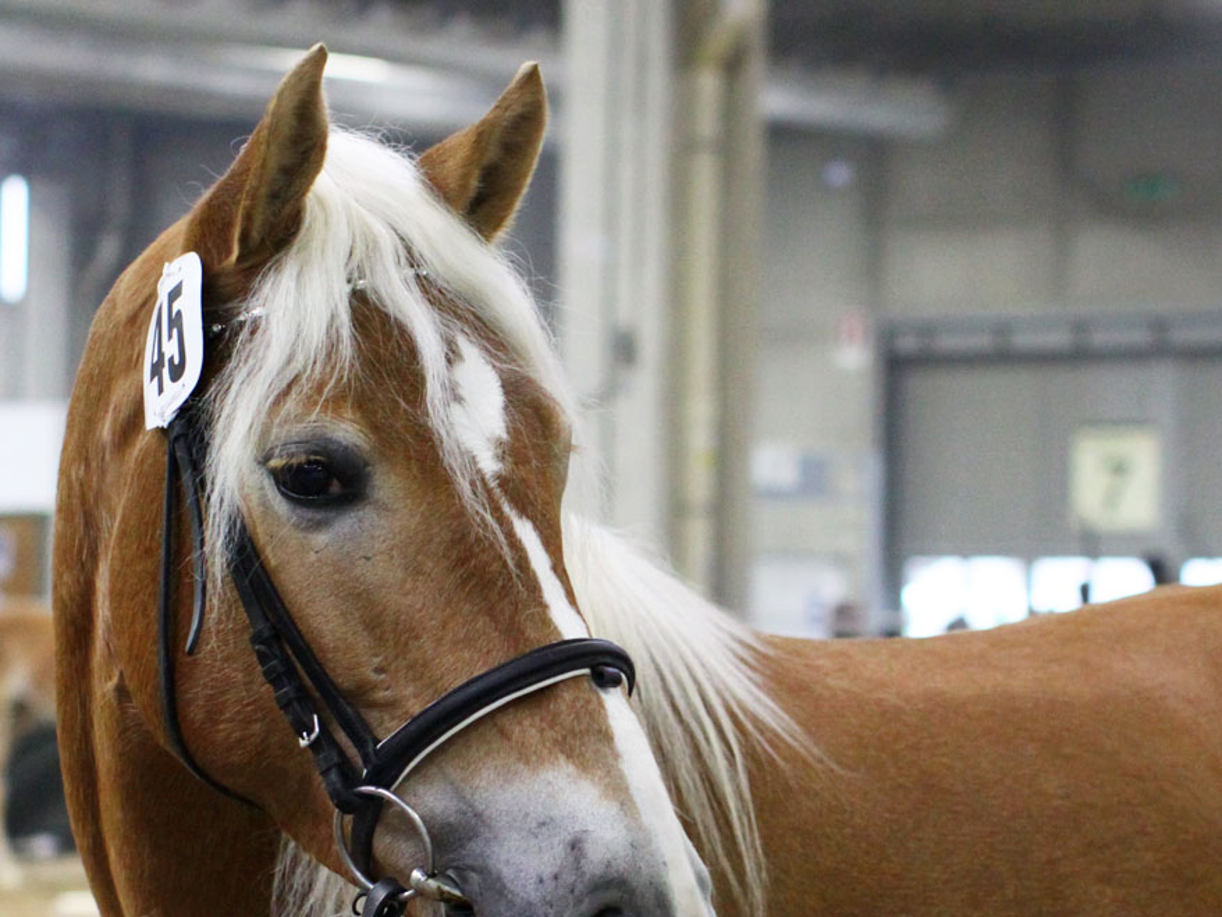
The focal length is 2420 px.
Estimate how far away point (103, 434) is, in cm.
138.9
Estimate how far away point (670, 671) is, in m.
1.49
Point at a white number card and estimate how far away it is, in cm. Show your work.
Location: (174, 340)
Opposite edges: (160, 427), (188, 252)
Apparent span = √((188 - 160)² + (427 - 252)²) = 177 px
Physical span ≈ 9.5 cm
Distance = focal length · physical span / apparent span = 2420 · 9.5 / 177 = 129.9 cm
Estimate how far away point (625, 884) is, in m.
1.18
